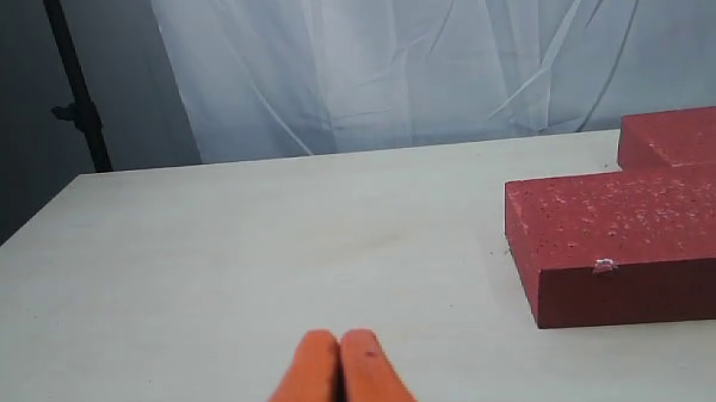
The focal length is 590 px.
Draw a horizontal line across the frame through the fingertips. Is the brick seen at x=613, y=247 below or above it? above
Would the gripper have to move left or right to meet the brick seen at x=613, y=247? right
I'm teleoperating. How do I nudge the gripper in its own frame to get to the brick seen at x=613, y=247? 178 millimetres right; 77 millimetres down; 246 millimetres forward
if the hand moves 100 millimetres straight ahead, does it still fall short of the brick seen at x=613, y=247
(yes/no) yes
